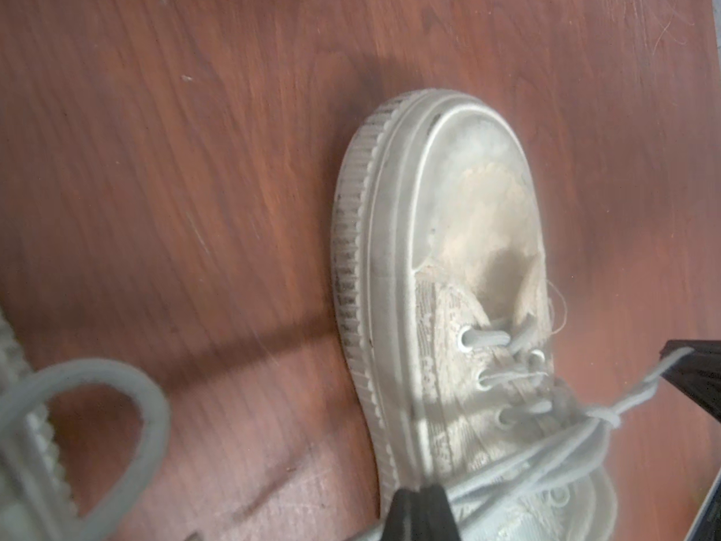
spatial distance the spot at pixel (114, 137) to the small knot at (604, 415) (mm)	184
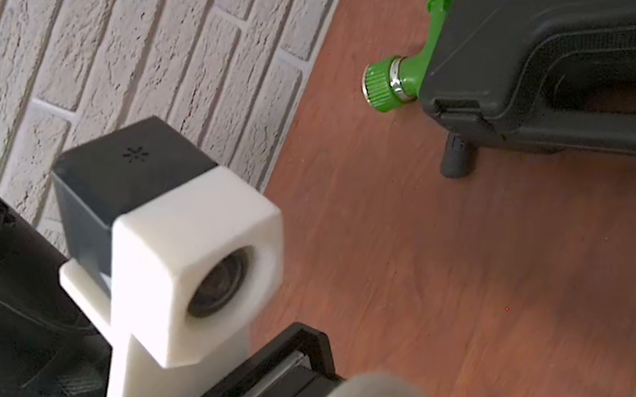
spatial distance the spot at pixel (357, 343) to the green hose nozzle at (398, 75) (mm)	190
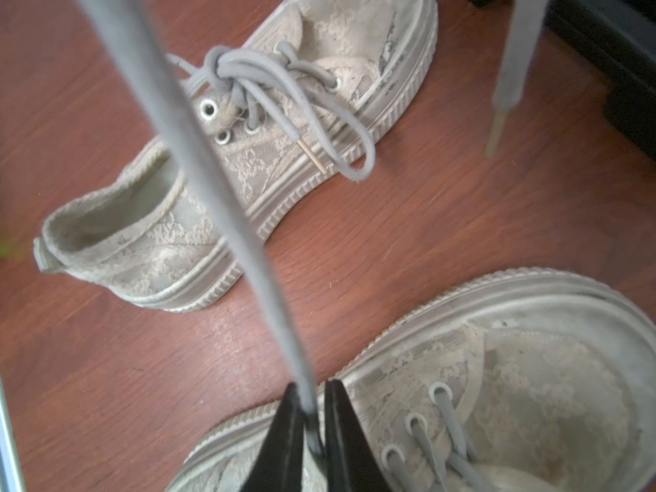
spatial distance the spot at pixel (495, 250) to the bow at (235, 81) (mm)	159
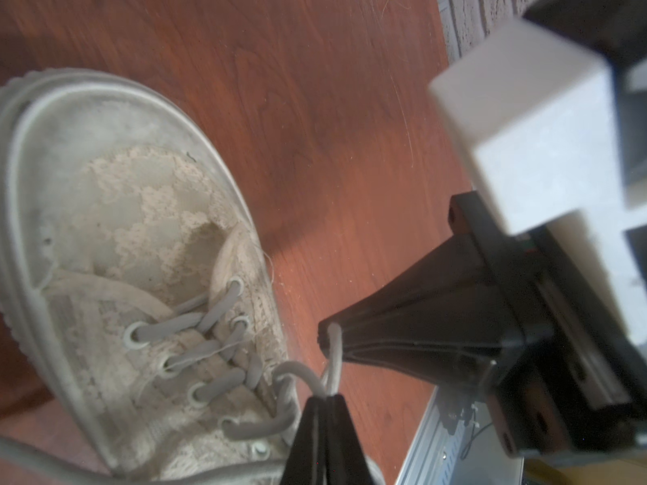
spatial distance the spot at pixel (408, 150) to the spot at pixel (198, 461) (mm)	360
